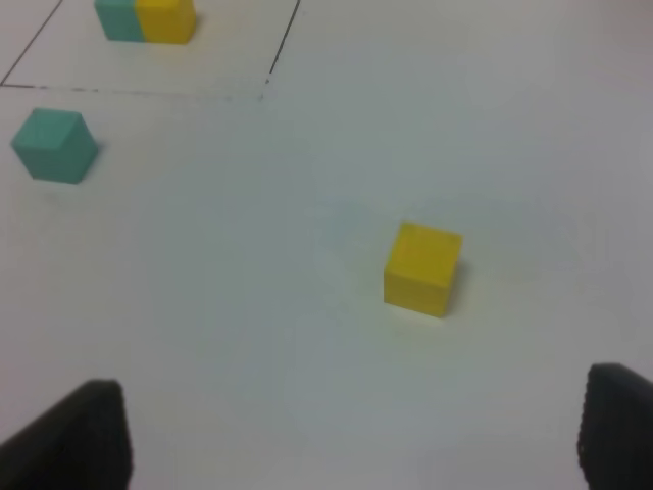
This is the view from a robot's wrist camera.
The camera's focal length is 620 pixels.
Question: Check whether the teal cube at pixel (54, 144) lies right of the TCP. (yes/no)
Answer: no

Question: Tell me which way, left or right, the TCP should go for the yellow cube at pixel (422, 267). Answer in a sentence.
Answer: In the photo, the yellow cube at pixel (422, 267) is found to the right of the gripper.

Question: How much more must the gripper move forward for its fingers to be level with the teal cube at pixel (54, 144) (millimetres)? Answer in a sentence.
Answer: For the fingertips to be even with the teal cube at pixel (54, 144), the arm must advance 354 mm.

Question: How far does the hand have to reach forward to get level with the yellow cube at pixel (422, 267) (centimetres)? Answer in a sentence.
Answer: The approach depth from the fingertips to the yellow cube at pixel (422, 267) is about 24 cm.

